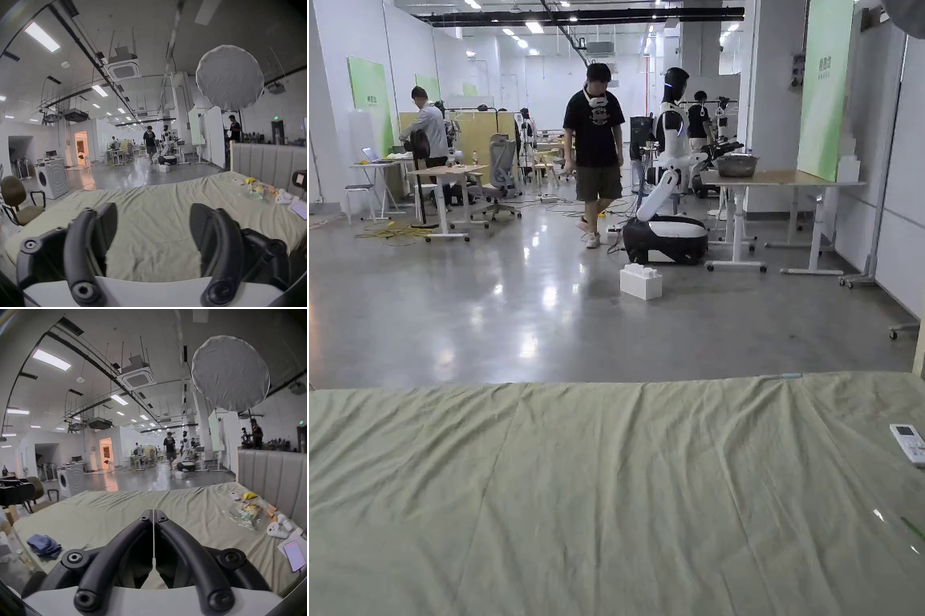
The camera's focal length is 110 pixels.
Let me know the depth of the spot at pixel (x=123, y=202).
Approx. 776 millimeters
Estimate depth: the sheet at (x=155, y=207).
Approx. 689 millimeters
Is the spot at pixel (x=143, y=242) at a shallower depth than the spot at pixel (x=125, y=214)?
Yep
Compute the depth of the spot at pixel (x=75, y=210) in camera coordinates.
Approx. 637 millimeters
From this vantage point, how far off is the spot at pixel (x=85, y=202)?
Approx. 763 millimeters
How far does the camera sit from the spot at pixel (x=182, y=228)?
Approx. 465 millimeters
